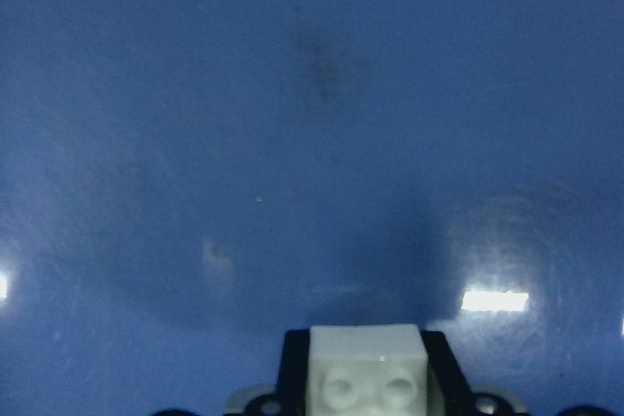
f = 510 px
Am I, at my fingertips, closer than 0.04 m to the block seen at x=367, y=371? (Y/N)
Y
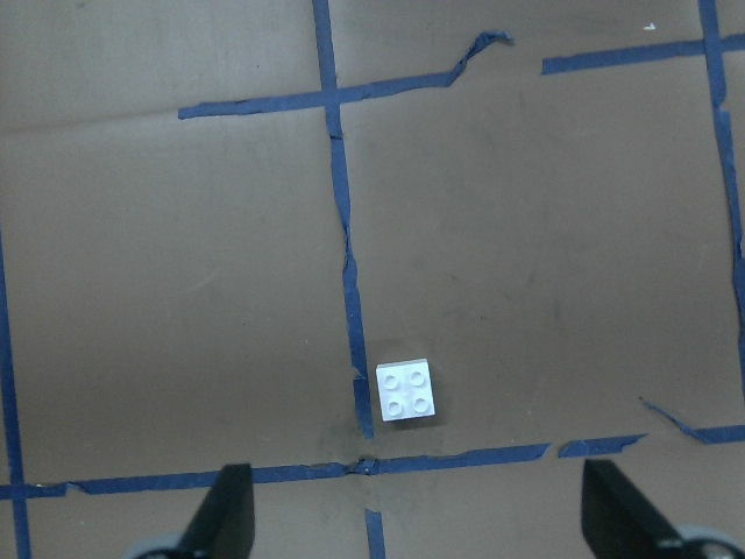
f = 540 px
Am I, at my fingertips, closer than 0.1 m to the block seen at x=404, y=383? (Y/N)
N
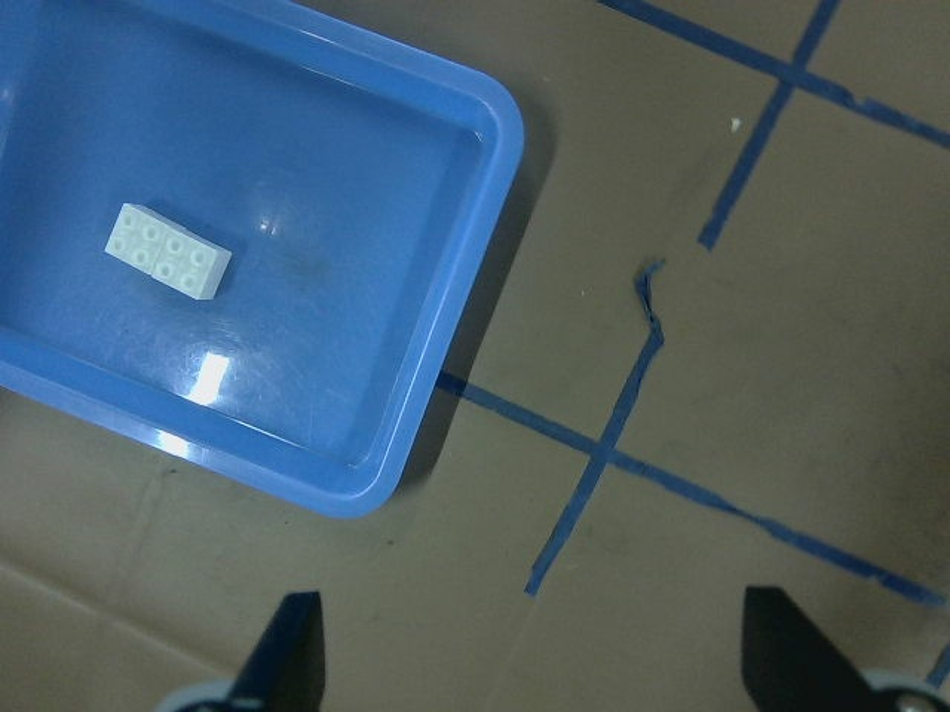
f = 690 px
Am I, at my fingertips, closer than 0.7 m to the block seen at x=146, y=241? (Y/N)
Y
